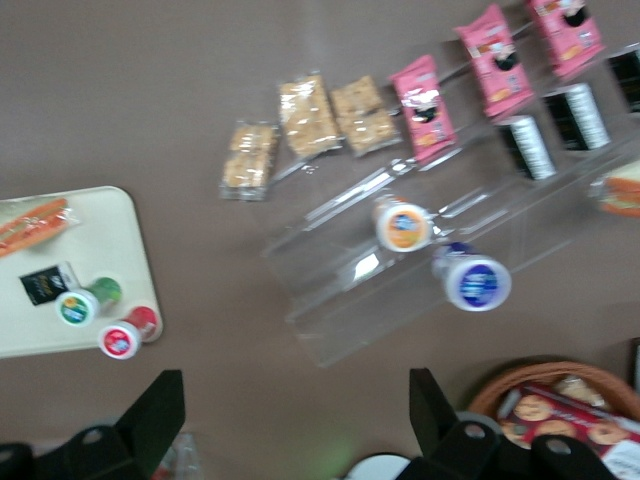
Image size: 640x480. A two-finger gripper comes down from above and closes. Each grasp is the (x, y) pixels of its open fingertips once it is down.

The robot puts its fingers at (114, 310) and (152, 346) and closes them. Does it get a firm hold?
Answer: Yes

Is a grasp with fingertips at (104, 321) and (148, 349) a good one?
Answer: Yes

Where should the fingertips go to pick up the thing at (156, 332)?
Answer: [[111, 314], [146, 350]]

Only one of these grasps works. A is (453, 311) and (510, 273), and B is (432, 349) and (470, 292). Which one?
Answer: A

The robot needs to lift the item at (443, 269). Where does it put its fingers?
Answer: [[441, 301], [497, 249]]

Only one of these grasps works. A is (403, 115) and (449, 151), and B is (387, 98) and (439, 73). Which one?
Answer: B

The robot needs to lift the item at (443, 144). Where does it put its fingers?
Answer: [[395, 121], [444, 102]]

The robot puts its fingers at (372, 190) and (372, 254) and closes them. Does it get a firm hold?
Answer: No

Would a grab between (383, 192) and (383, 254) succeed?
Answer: Yes

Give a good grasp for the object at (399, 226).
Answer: [[374, 244], [426, 202]]

